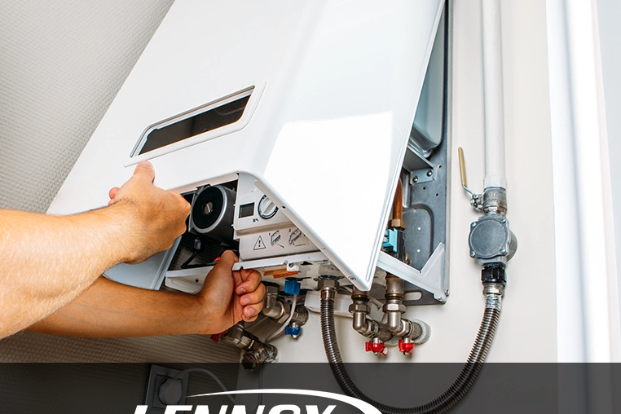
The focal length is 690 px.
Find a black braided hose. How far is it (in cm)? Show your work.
Location: (439, 400)
Edges: (332, 369), (485, 359)
Size in the image = sqrt((485 - 332)^2 + (369 - 359)^2) = 153 px
Real size: about 20.0 cm
Distance from the camera = focal length * real size / size in the image = 690 * 20.0 / 153 = 90.2 cm
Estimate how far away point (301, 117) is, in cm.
76.2
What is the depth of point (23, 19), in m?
1.03
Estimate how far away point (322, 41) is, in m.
0.81
